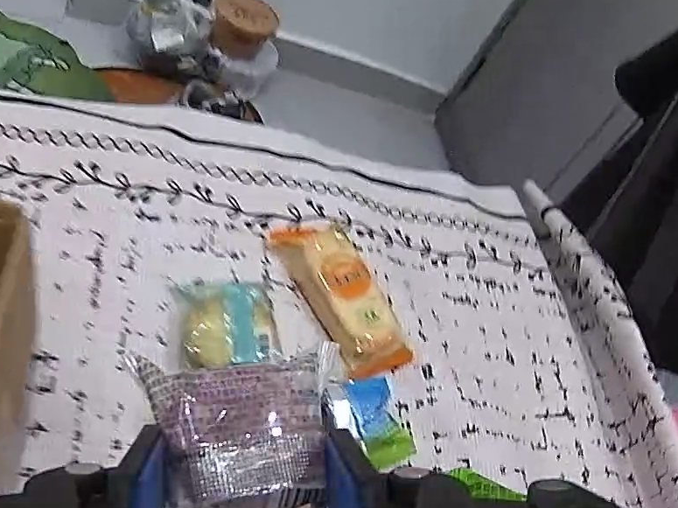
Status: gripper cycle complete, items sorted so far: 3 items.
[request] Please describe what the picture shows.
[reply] A gripper holds a shiny wrapped packet above a table covered with a patterned white cloth, on which several other small packets lie.
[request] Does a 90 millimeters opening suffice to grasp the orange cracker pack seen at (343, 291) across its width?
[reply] yes
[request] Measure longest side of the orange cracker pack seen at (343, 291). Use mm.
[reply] 102 millimeters
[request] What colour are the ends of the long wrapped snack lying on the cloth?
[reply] Orange
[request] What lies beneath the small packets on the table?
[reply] A white cloth with black markings
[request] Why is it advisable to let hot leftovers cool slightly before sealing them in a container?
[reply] Cooling them slightly allows steam to escape, which reduces condensation inside the container.
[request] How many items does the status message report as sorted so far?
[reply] The status message reports that 3 items have been sorted so far.
